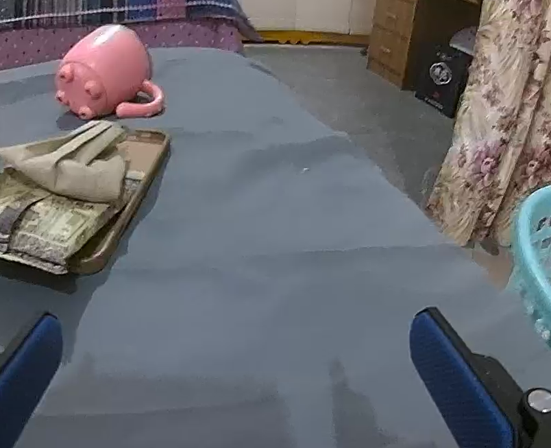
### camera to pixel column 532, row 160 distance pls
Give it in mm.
About 854 mm from the camera.

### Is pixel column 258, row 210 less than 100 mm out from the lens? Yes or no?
no

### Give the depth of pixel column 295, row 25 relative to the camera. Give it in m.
Depth: 2.584 m.

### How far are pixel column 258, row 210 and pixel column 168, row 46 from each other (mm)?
Best guess: 1071 mm.

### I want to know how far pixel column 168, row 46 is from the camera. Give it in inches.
Around 45.2 in.

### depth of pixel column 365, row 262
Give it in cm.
It's roughly 23.0 cm from the lens.

